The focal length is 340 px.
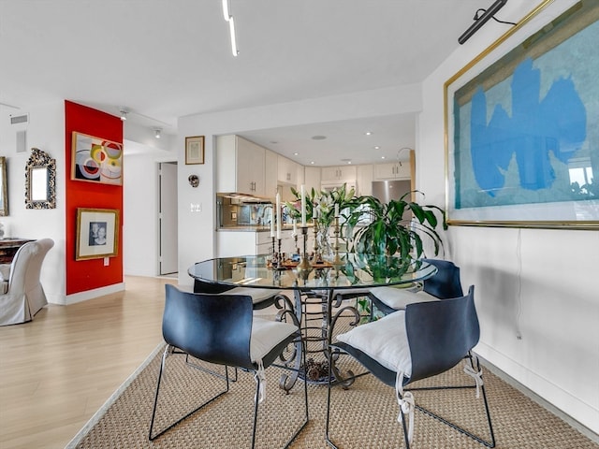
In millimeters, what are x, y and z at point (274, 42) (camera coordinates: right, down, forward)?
(-197, -1445, 2711)

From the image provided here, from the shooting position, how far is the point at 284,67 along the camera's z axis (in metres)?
3.16

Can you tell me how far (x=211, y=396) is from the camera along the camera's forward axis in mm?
1980

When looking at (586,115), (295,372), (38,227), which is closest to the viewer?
(586,115)

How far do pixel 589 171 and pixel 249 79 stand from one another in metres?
2.85

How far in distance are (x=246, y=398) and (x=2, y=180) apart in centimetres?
468

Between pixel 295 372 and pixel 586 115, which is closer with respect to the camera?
pixel 586 115

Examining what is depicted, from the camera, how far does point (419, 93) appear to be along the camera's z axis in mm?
3523

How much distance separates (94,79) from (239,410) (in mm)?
3371

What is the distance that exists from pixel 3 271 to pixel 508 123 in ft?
15.4

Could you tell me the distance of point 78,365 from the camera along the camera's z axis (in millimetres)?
2410

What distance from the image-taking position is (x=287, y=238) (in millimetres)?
6180

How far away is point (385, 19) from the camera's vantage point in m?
2.41

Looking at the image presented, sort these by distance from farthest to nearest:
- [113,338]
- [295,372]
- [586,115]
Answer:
[113,338] > [295,372] > [586,115]

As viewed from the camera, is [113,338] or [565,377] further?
[113,338]

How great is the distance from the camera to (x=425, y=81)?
3430 mm

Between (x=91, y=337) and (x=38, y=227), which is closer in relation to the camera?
(x=91, y=337)

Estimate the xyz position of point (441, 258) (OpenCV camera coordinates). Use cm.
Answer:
(130, 31, 313)

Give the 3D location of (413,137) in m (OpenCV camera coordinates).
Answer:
(1.58, -1.22, 4.75)

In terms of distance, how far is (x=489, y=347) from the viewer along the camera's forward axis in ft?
7.99

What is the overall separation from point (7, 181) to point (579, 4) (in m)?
5.96

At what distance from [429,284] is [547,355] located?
0.75 m

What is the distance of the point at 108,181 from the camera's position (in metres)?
4.54
